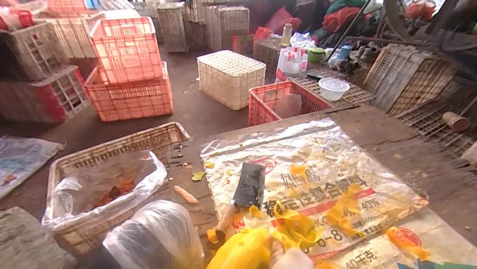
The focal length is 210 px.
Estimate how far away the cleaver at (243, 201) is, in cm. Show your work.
Edge pixels: (255, 163), (222, 240)
Physical size ≈ 23.9 cm
Size in the image = √((255 − 222)² + (240 − 163)²) = 84 px
Distance from the camera = focal length × physical size ÷ size in the image = 210 × 23.9 ÷ 84 = 59.8 cm
